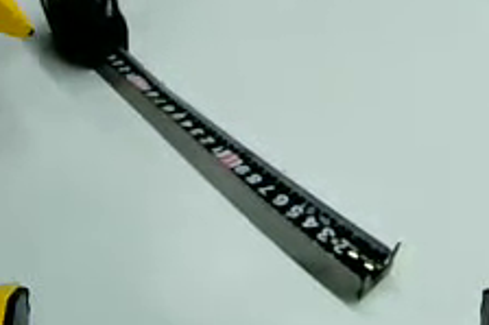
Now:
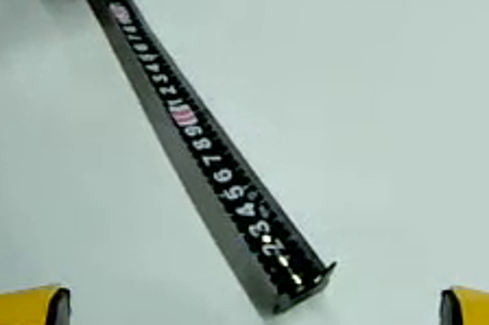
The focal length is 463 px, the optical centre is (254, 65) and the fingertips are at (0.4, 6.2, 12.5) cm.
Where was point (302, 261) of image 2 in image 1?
[369, 250]
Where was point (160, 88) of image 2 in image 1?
[200, 139]
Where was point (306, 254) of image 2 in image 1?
[371, 244]
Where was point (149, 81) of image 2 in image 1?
[188, 136]
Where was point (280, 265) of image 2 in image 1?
[352, 258]
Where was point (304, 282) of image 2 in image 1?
[375, 267]
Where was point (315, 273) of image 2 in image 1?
[383, 257]
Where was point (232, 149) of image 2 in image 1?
[281, 177]
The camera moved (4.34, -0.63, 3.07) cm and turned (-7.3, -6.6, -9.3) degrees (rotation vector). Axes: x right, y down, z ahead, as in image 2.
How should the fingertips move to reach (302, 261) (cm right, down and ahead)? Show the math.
In image 1: (369, 250)
Lens distortion: significant, but it mostly cancels in the depth
Corrected for the turn = (369, 250) rotated by (7.3, 6.6, 9.3) degrees = (394, 209)
Parallax in x = 394 - 302 = 92 px
Pixels from centre = 394 - 254 = 140 px
Depth = (focal length × move right - pixels from centre × move ahead) / parallax = (463 × 4.34 - 140 × 3.07) / 92 = (2009.42 - 429.8) / 92 = 1579.62 / 92 = 17.2 cm
Right of the camera ≈ 1.9 cm
Down from the camera ≈ 7.8 cm
Offset = (right, down, depth) - fingertips = (1.9, 7.8, 17.2) - (0.4, 6.2, 12.5) = (1.5, 1.6, 4.7) cm
Between the fingers? no
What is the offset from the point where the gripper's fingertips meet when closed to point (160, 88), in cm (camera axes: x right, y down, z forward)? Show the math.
In image 1: (200, 139)
Lens distortion: small
Corrected for the turn = (200, 139) rotated by (7.3, 6.6, 9.3) degrees = (247, 74)
Parallax in x = 247 - 160 = 87 px
Pixels from centre = 247 - 254 = -7 px
Depth = (focal length × move right - pixels from centre × move ahead) / parallax = (463 × 4.34 - (-7) × 3.07) / 87 = (2009.42 - (-21.49)) / 87 = 2030.91 / 87 = 23.3 cm
Right of the camera = (x - centre x) × depth / focal length = (160 - 254) × 23.3 / 463 = -4.7 cm
Down from the camera = (y - centre y) × depth / focal length = (88 - 65) × 23.3 / 463 = 1.2 cm
Offset = (right, down, depth) - fingertips = (-4.7, 1.2, 23.3) - (0.4, 6.2, 12.5) = (-5.1, -5.0, 10.8) cm
Between the fingers? no
